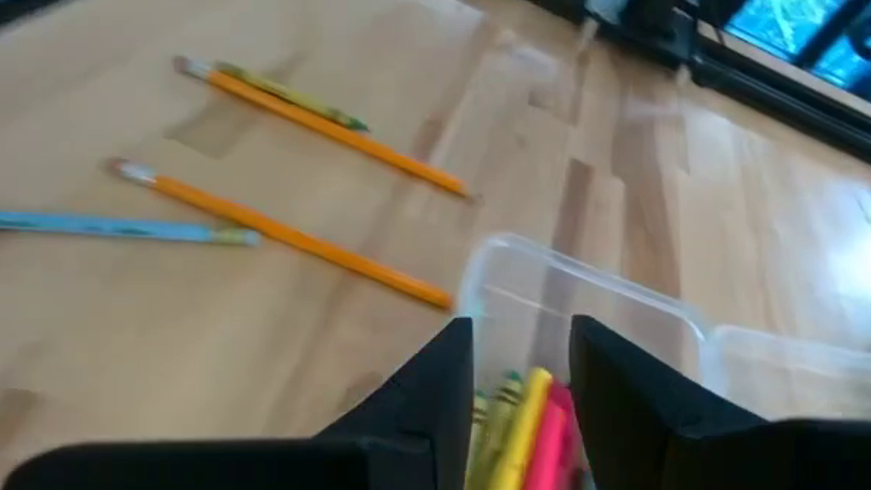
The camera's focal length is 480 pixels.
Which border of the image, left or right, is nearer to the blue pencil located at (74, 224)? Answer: left
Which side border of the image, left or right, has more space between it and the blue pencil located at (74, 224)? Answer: right
